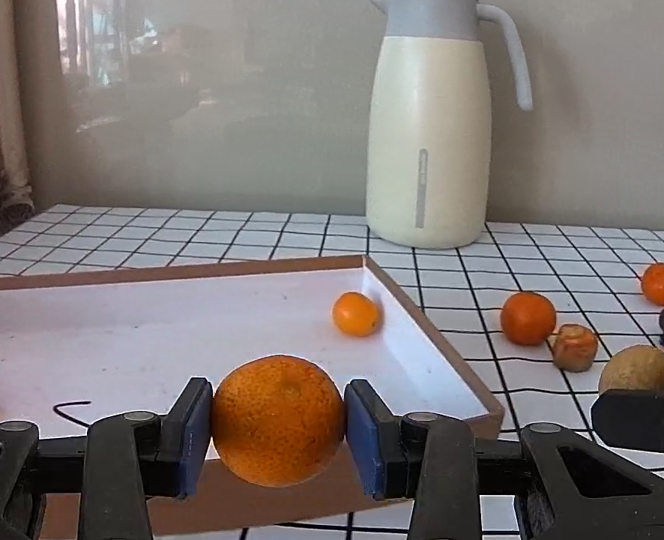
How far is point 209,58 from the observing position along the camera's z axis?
661 mm

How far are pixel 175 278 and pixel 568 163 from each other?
518mm

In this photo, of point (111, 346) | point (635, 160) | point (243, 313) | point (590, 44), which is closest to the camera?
point (111, 346)

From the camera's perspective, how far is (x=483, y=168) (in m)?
0.571

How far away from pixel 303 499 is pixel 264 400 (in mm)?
124

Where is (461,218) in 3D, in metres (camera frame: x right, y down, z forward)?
(0.134, -0.052, 0.572)

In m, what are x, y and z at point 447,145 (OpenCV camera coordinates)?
(0.115, -0.122, 0.538)

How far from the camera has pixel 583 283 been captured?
509 millimetres

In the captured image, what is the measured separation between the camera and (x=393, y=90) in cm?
54.0

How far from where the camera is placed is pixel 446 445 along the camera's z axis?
3.65 inches

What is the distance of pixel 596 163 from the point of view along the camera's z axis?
665 mm

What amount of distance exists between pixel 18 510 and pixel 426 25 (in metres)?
0.537

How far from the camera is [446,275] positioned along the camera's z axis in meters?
0.522

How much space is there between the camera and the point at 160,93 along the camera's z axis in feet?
2.236

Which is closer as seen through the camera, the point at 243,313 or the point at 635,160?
the point at 243,313

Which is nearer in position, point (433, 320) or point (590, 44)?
point (433, 320)

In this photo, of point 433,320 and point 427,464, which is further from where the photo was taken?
point 433,320

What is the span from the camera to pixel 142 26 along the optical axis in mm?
650

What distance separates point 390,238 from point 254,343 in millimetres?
248

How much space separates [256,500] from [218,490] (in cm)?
1.9

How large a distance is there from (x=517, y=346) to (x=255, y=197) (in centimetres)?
42.5

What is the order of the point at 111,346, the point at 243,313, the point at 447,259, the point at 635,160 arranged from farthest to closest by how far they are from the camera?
the point at 635,160 > the point at 447,259 > the point at 243,313 > the point at 111,346

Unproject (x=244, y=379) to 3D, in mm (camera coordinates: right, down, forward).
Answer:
(-22, 28, 143)
